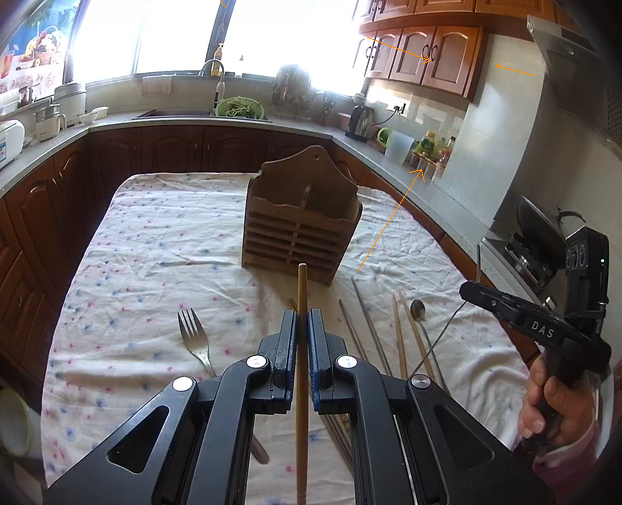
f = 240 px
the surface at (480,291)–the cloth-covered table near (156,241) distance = 46 cm
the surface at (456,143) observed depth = 84 cm
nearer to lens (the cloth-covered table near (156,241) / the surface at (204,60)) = The cloth-covered table near (156,241)
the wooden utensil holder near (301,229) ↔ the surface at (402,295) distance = 22 cm
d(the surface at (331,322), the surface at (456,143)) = 105 cm
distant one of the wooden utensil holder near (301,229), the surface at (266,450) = The wooden utensil holder near (301,229)
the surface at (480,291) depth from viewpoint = 17 cm
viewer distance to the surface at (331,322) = 32 cm
